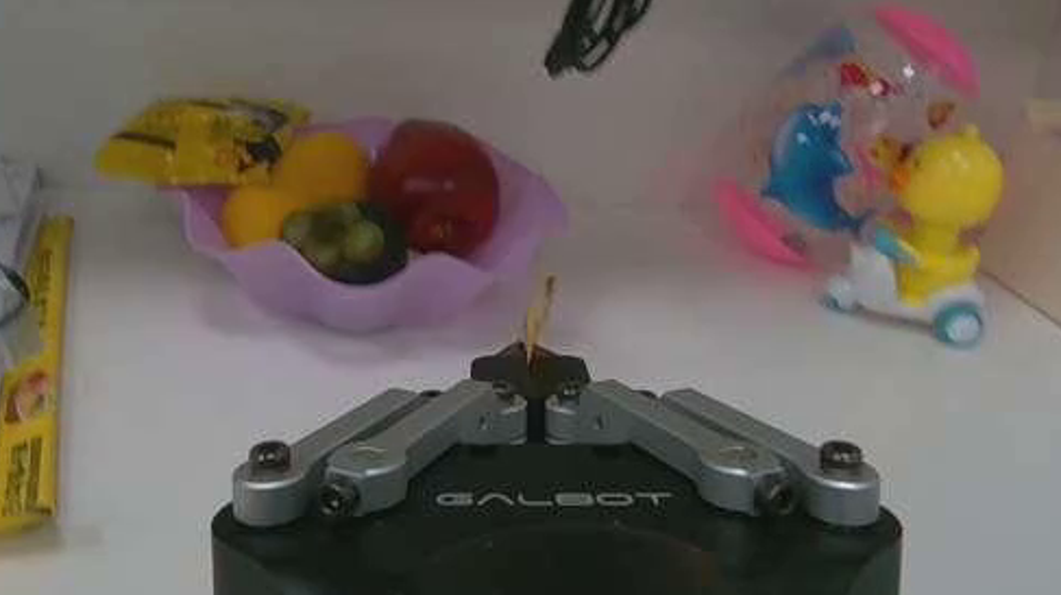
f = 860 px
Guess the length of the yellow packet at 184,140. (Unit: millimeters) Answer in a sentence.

In the real world, the longest dimension of the yellow packet at 184,140 is about 93 mm.

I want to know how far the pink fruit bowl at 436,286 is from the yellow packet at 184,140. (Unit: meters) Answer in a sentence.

A string stretched from the pink fruit bowl at 436,286 to the yellow packet at 184,140 would measure 0.164 m.

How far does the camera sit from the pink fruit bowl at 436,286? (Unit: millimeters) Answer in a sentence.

The camera is separated from the pink fruit bowl at 436,286 by 407 mm.

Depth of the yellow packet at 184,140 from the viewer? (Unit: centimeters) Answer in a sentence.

Measured from the camera, the yellow packet at 184,140 is 45.8 cm away.

